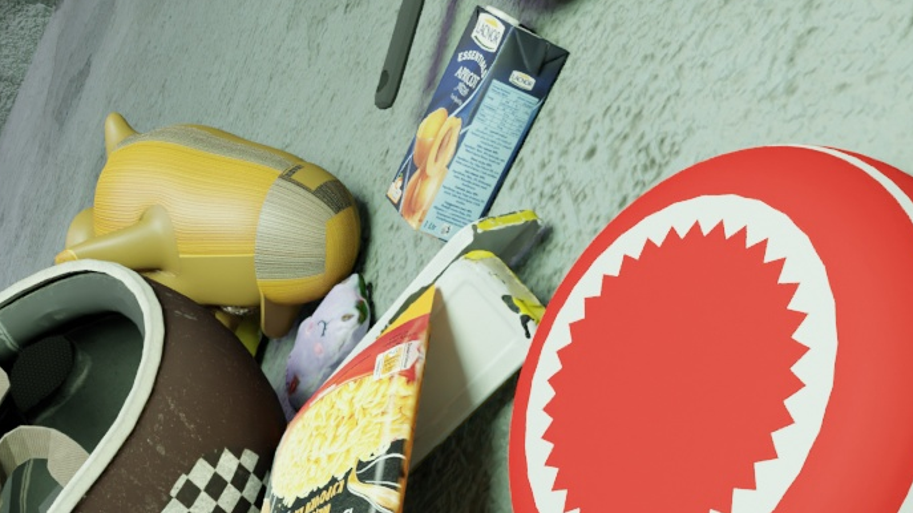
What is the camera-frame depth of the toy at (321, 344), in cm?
83.1
